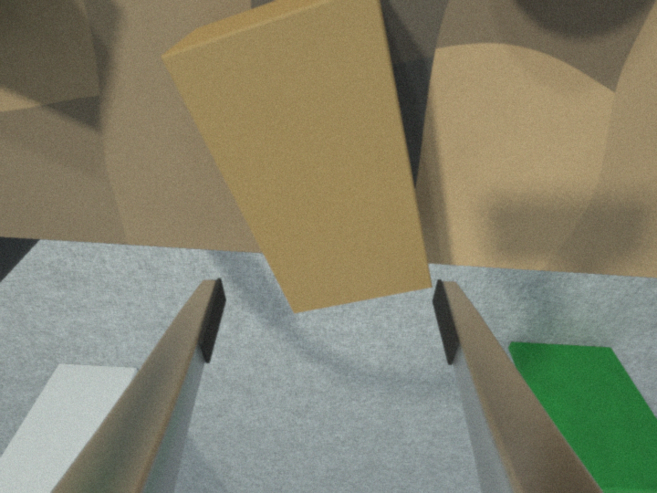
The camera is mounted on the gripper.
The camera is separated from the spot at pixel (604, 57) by 4 in.
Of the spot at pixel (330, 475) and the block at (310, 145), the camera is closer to the block at (310, 145).
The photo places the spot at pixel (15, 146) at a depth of 5 in.
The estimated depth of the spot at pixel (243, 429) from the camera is 68 in.
